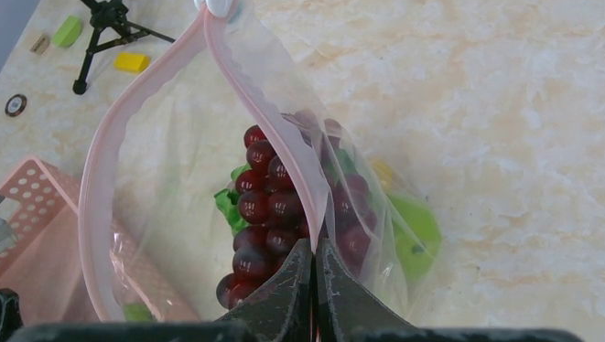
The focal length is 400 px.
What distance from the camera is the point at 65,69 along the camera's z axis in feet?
2.124

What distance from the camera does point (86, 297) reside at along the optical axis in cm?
48.2

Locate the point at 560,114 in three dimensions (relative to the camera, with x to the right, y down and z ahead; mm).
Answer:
(259, -57, 382)

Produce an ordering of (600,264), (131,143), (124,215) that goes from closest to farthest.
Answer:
1. (600,264)
2. (124,215)
3. (131,143)

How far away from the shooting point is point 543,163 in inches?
14.64

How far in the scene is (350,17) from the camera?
1.661 feet

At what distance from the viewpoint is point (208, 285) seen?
0.439 m

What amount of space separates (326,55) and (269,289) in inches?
17.33

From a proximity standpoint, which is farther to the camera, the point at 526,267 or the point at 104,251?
the point at 526,267

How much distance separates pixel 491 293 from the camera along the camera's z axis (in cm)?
34.6

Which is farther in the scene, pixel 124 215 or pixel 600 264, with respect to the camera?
pixel 124 215

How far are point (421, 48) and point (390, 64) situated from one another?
0.130ft

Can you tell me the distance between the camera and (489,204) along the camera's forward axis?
0.374 meters

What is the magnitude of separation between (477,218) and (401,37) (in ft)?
0.768

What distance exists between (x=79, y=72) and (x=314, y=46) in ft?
1.247

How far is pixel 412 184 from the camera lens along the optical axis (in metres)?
0.406

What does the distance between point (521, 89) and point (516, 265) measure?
0.607ft

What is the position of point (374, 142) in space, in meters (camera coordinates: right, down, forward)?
(0.080, -0.032, 0.436)

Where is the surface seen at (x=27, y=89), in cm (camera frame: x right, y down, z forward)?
(-43.6, -13.0, 65.8)

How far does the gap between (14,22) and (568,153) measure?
0.906m

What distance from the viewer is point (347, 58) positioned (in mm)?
486

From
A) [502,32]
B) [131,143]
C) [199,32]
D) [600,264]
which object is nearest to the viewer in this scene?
[199,32]

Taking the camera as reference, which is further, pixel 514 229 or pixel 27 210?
pixel 27 210
